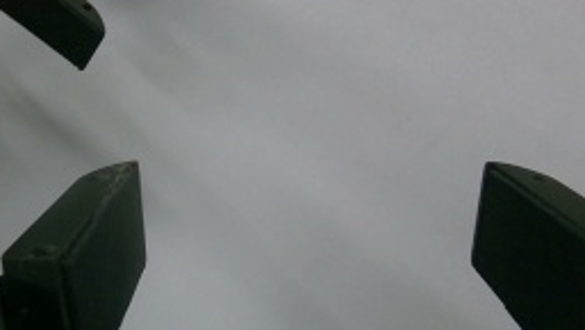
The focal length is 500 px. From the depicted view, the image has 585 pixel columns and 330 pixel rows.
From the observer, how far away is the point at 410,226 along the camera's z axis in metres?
0.187

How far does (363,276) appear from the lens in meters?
0.177

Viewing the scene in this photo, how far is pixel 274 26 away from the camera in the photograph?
0.868 ft

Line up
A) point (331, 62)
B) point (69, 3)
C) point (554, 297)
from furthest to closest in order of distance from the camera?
point (331, 62), point (69, 3), point (554, 297)

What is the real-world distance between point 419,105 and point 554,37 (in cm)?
7.6

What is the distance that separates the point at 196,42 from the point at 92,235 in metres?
0.207

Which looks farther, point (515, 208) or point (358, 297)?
point (358, 297)

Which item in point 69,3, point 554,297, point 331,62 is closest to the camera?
point 554,297

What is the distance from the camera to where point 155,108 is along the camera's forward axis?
23.8 cm

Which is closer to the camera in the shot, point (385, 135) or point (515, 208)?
point (515, 208)

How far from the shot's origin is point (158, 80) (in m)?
0.250

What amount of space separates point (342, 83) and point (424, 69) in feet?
0.126

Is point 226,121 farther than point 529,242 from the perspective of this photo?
Yes

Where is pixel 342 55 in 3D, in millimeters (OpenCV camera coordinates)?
(24, -54, 245)

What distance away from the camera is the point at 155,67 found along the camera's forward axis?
0.839 feet

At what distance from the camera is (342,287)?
176 millimetres

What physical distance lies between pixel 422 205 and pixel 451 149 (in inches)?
1.20

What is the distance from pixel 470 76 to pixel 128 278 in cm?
18.7

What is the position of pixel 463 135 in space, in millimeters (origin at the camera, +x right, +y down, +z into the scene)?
(71, -12, 209)

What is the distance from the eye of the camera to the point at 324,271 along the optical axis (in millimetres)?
180

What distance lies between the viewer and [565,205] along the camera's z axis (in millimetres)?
81

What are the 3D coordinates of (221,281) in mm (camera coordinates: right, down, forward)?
(-26, 43, 182)

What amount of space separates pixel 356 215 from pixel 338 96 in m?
0.063
